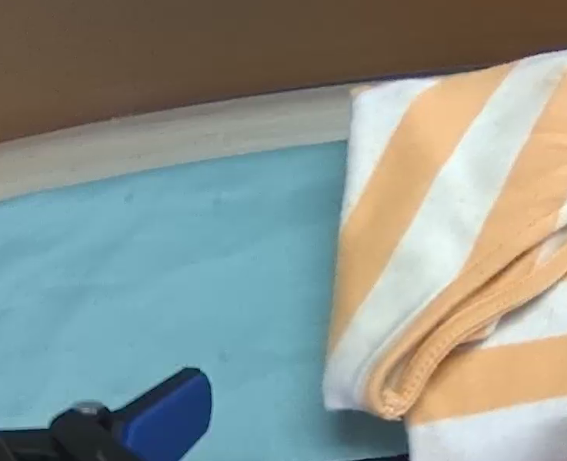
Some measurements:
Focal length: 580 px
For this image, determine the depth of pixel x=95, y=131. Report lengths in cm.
34.1 centimetres
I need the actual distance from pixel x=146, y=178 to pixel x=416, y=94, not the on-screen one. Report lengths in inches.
5.9 inches
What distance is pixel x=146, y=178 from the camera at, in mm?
303 millimetres
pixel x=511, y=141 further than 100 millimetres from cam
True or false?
true
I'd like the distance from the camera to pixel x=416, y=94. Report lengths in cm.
24.1 centimetres
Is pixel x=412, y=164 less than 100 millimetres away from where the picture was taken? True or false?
false
